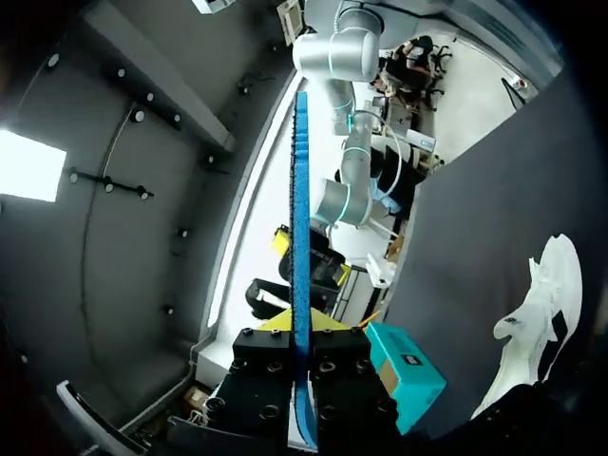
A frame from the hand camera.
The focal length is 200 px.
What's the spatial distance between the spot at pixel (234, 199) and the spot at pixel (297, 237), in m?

3.12 m.

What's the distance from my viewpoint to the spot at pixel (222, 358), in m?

2.86 m.

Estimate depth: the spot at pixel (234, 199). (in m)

2.97 m.

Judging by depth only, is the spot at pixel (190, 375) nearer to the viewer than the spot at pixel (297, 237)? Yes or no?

No.

